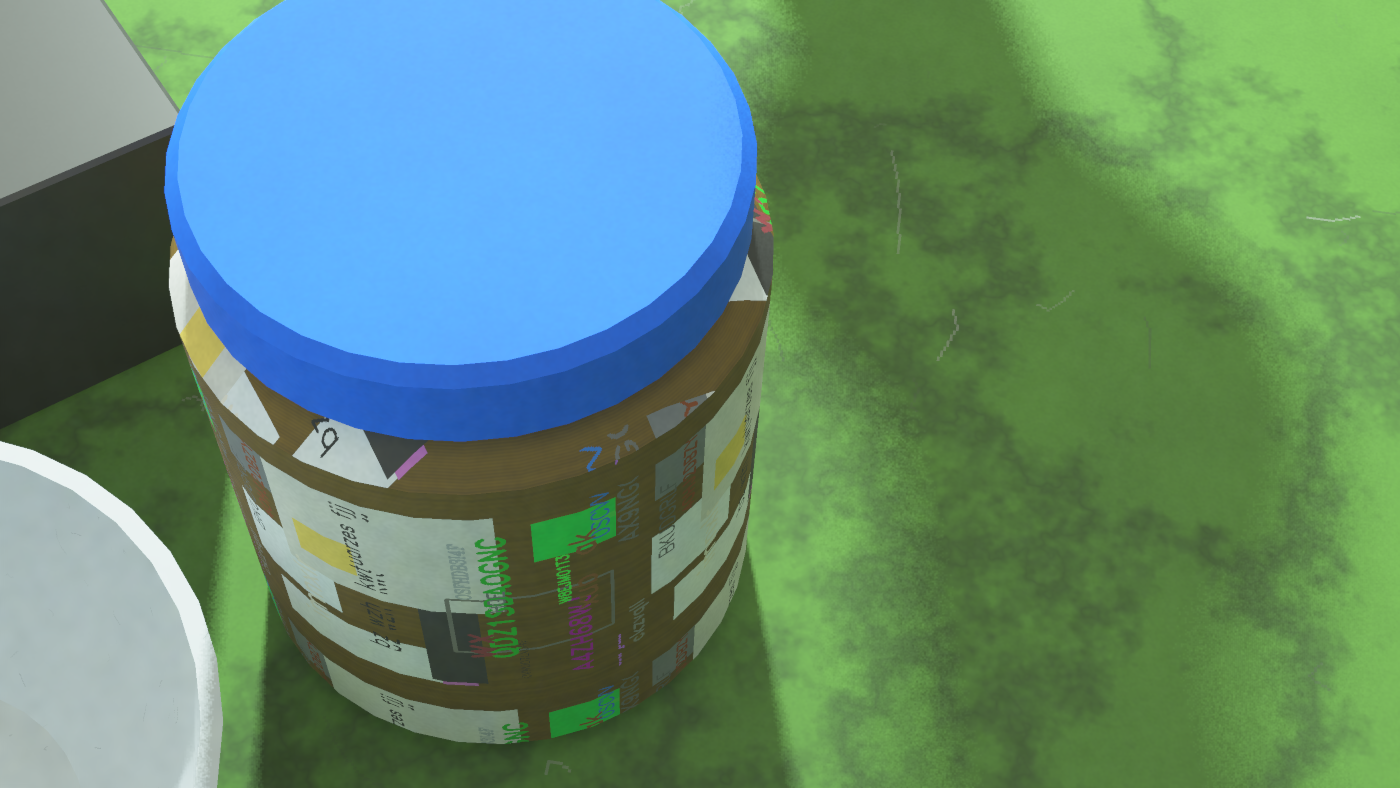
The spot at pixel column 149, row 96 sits 294 mm from the camera.
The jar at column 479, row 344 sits 207 mm from the camera.
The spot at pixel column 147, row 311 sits 317 mm from the camera.
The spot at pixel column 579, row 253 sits 216 mm from the camera.
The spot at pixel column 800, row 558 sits 308 mm from the camera.
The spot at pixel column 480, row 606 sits 243 mm from the camera.
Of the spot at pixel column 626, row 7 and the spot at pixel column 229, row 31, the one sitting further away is the spot at pixel column 229, row 31.
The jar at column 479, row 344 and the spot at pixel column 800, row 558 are 114 mm apart.
